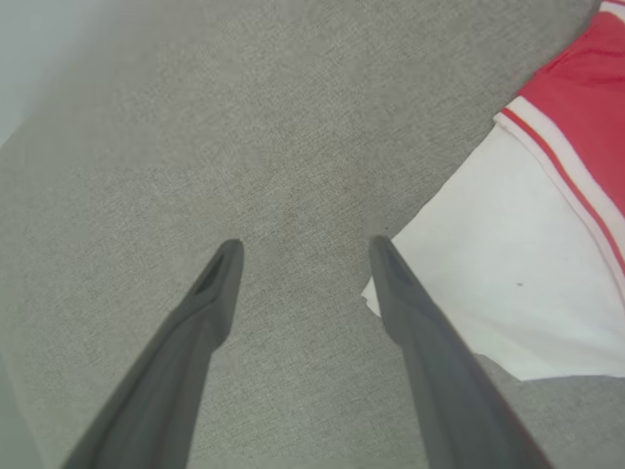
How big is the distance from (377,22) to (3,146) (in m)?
0.38

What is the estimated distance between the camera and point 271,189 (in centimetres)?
21.3

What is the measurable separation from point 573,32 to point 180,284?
0.29 metres

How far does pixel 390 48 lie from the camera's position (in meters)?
0.20

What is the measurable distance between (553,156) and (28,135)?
428mm

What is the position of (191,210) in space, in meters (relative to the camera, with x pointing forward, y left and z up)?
(0.230, 0.087, 0.017)

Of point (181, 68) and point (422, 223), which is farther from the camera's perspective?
point (181, 68)

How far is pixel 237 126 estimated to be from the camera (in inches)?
8.80

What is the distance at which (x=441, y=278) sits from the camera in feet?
0.61

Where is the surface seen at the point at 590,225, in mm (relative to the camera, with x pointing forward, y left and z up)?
(161, -148, 5)

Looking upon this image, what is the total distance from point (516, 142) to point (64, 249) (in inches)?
13.53

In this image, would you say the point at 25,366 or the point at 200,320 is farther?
the point at 25,366

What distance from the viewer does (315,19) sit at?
212 mm

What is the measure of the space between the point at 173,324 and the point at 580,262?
0.20 m

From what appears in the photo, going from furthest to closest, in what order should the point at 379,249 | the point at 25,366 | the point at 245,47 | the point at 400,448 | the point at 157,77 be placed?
the point at 25,366 → the point at 157,77 → the point at 245,47 → the point at 400,448 → the point at 379,249

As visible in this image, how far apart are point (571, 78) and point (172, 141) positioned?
25.7cm

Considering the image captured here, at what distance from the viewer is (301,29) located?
0.704 ft

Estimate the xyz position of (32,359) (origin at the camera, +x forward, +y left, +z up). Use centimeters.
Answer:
(28.1, 24.9, -11.2)

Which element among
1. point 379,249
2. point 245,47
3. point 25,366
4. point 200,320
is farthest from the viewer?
point 25,366

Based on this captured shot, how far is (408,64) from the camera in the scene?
0.629 feet

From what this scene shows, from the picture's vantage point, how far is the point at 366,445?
199 millimetres

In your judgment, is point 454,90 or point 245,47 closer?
point 454,90

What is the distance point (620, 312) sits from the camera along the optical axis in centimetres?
16.3
